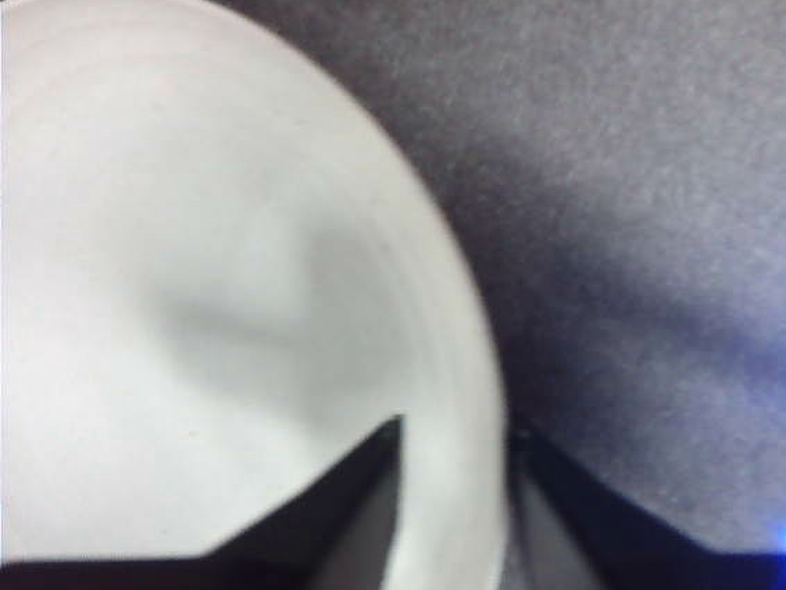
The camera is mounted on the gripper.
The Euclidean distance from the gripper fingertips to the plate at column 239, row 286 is 6.9 cm.
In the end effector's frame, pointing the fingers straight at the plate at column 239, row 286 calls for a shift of 5.4 cm to the left and 2.1 cm up.
